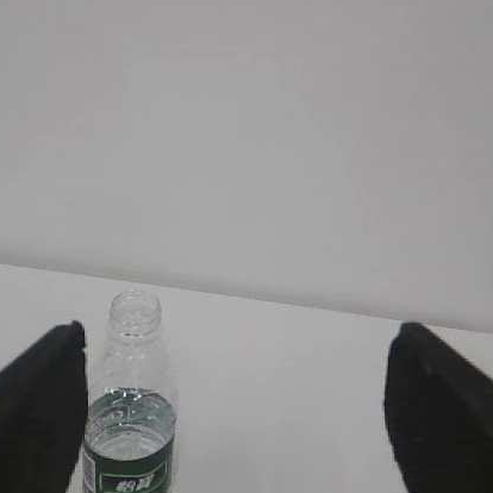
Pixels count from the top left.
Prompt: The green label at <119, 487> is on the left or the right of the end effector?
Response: Hmm, left.

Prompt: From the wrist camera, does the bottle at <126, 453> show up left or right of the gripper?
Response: Going by the photo, left.

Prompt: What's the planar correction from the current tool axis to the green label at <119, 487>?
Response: Move 6.9 centimeters to the left and 23.1 centimeters down.

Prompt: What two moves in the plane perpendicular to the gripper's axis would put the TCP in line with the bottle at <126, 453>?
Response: To line the gripper up with the bottle at <126, 453> in its own frame, it should move 6.3 centimeters to the left and 20.4 centimeters down.

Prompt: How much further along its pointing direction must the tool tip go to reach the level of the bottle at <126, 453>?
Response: It's 17.1 centimeters.

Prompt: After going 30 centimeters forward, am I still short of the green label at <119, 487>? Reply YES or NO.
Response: NO

